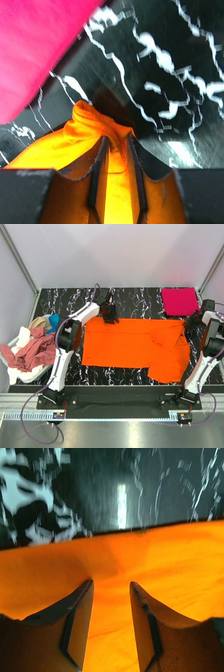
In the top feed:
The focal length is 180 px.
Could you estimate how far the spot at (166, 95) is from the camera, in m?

0.123 m

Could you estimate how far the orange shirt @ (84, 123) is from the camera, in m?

0.146 m

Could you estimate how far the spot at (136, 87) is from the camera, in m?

0.130 m

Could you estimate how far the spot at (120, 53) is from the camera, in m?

0.124 m

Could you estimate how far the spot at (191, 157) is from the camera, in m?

0.136 m

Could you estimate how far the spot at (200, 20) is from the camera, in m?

0.096 m

